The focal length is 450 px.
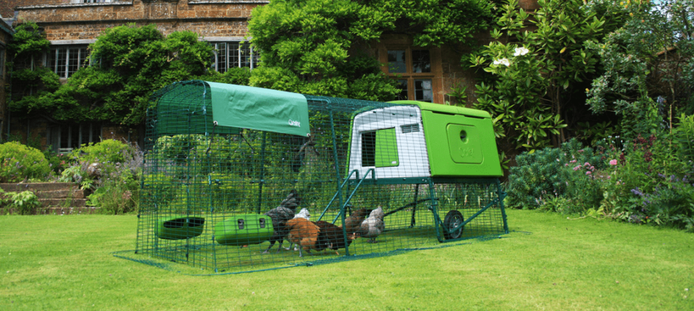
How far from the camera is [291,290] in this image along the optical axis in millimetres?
3186

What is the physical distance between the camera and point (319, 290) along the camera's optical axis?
318 cm

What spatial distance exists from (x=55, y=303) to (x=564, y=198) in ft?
25.7

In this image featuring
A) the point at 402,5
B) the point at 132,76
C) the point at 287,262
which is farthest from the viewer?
the point at 132,76

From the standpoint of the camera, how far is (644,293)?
10.1 feet

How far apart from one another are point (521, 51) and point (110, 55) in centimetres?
1313

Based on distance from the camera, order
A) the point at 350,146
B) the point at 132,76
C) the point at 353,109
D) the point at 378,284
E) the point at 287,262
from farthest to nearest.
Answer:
1. the point at 132,76
2. the point at 350,146
3. the point at 353,109
4. the point at 287,262
5. the point at 378,284

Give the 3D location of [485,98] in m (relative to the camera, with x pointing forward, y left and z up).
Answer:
(11.36, -3.47, 1.44)

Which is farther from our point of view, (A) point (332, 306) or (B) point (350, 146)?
(B) point (350, 146)

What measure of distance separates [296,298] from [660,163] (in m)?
5.74

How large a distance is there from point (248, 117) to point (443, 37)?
843 centimetres

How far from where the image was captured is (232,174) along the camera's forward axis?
622cm

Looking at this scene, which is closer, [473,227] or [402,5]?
[473,227]

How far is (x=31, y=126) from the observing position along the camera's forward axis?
16016 mm

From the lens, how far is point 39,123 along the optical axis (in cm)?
1600

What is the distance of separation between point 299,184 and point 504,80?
7075 mm

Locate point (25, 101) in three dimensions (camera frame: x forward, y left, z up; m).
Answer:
(15.47, 10.96, 1.83)

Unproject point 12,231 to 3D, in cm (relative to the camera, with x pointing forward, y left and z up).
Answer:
(627, 463, -106)

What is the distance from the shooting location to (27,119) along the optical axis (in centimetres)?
1594

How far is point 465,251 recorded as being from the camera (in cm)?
478

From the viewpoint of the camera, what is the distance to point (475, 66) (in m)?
12.3

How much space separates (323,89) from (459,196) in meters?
4.00
